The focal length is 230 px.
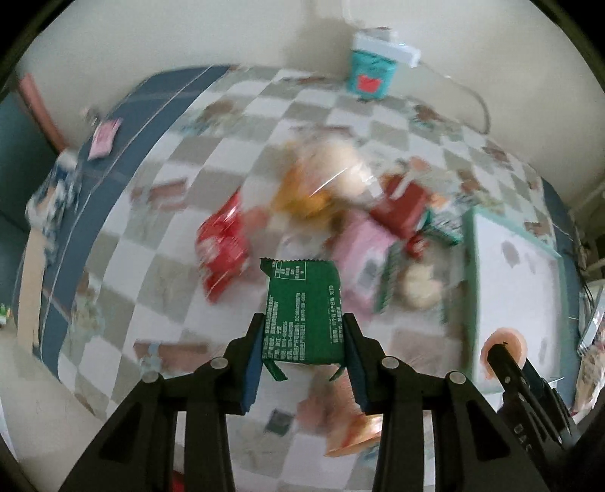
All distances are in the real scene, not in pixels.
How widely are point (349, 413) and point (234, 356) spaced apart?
127 mm

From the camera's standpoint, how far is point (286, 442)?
163 mm

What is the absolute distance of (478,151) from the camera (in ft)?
1.05

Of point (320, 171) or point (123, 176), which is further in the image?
point (123, 176)

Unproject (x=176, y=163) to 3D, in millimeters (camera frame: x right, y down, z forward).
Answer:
(-171, -132, 263)

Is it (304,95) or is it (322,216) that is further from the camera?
(304,95)

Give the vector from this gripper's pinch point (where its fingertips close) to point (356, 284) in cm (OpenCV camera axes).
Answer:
(4.4, -1.6, 5.1)

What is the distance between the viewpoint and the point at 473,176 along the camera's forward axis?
0.29 metres

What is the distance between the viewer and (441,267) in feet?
0.76

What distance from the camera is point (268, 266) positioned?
0.14 metres

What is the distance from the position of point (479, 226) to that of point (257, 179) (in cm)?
30.3

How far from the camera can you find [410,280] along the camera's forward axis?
20.3cm

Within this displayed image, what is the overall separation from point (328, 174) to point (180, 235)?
16.7cm

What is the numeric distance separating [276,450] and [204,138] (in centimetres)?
38.7

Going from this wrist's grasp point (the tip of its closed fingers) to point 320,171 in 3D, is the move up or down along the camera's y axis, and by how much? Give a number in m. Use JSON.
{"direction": "up", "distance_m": 0.107}

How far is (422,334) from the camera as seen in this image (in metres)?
0.21

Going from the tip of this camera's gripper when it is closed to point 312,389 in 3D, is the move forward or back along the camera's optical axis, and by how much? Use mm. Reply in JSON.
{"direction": "forward", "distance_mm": 54}

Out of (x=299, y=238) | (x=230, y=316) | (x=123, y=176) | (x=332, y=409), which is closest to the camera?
(x=332, y=409)

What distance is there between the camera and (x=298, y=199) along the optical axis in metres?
0.21

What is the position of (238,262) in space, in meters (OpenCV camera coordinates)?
(-0.052, 0.002, 0.187)

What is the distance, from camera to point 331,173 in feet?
0.58

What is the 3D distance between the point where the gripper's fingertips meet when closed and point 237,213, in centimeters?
10.2

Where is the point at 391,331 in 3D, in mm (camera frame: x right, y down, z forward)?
(88, 69, 207)

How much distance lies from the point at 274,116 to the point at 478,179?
0.35m

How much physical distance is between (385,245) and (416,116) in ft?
1.02

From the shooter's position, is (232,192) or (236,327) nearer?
(236,327)

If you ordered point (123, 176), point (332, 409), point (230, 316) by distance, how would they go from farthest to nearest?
1. point (123, 176)
2. point (230, 316)
3. point (332, 409)
